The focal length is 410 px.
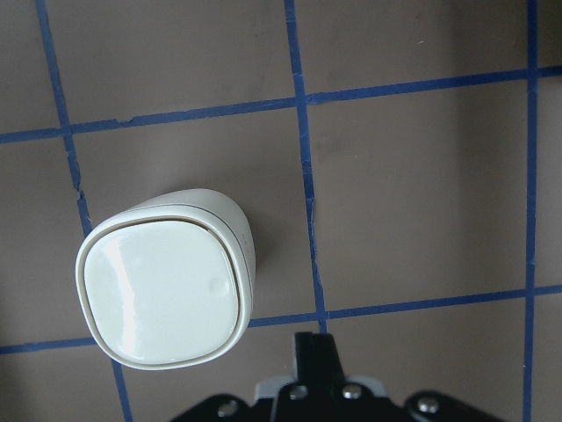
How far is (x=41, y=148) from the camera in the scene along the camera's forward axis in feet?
1.376

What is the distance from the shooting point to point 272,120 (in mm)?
419

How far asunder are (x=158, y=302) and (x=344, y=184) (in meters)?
0.224

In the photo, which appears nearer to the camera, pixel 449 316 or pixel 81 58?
pixel 81 58

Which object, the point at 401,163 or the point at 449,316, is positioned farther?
the point at 449,316

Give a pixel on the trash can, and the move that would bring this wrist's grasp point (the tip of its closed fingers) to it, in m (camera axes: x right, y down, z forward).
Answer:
(168, 281), offset (-0.101, -0.004, 0.150)

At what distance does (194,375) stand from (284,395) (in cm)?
40.9

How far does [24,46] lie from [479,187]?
487mm

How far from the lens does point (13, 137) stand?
0.416 m

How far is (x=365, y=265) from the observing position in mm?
453

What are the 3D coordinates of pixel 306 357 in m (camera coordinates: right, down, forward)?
(0.007, 0.050, 0.136)

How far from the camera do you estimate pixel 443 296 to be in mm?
462

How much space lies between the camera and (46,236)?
1.445 ft

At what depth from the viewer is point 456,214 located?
44.2 cm

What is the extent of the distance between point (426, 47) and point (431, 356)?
0.344 metres

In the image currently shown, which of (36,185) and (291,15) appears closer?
(291,15)

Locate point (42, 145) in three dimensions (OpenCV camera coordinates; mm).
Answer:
(-252, -65, 419)

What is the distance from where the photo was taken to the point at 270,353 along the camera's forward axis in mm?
474
